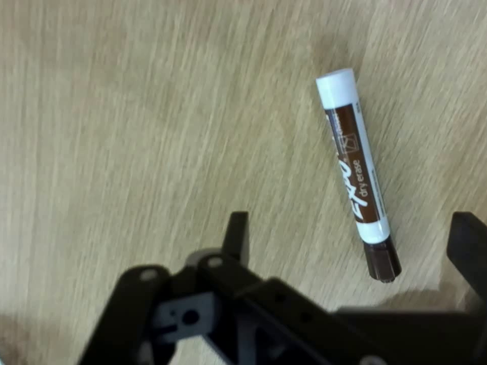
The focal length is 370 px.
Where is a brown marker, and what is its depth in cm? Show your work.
Location: (337, 84)
Edges: (343, 181), (375, 173)
Size in pixels = √((375 − 343)² + (181 − 173)²) = 33 px
Physical size ≈ 1.6 cm
Depth = focal length × physical size / size in pixels = 370 × 1.6 / 33 = 17.9 cm
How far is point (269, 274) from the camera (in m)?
0.221
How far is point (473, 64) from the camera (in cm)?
18.0
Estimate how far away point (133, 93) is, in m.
0.189
